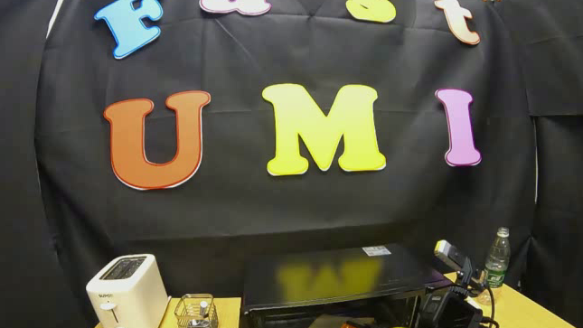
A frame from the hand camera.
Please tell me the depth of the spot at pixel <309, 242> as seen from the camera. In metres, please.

The spot at pixel <309, 242> sits about 0.711 m away.

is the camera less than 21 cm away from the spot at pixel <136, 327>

nope

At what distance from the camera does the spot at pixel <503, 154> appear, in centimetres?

That's 81.5 cm.

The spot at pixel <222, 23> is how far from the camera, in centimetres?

I'd estimate 71.8 cm.

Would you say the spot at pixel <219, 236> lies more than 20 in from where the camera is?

yep

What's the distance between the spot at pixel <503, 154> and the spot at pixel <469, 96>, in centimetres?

25.7 cm or so.

